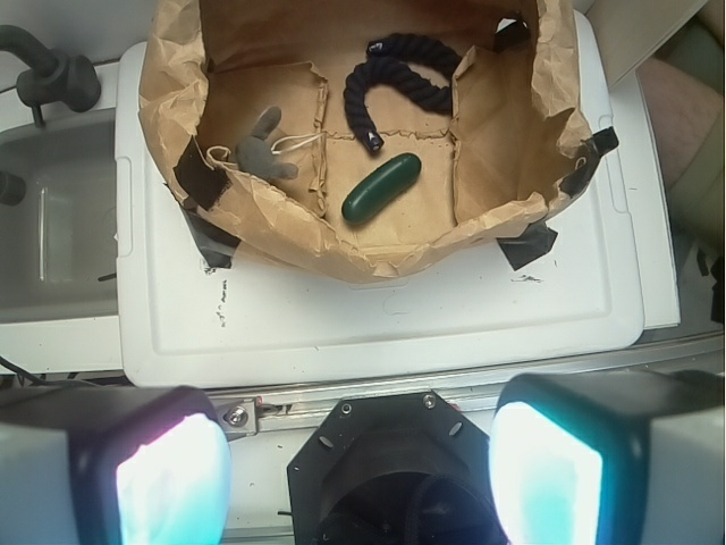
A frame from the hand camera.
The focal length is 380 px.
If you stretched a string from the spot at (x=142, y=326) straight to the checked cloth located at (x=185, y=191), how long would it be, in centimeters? not in the image
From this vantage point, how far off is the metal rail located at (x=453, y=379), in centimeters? 29.7
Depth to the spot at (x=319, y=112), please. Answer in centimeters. 29.6
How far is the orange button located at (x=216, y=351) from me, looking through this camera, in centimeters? no orange button in view
